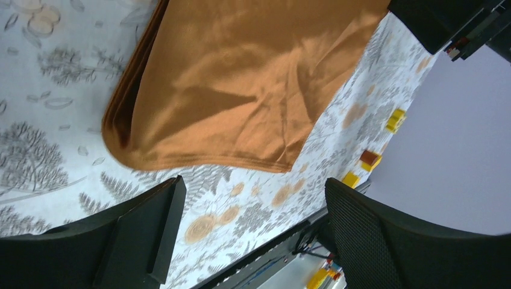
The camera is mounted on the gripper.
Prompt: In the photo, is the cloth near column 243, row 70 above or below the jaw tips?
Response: above

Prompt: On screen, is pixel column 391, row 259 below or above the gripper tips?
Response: below

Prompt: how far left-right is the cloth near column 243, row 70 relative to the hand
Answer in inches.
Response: left 0.3

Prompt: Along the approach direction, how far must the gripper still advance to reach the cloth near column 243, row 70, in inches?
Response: 3.5

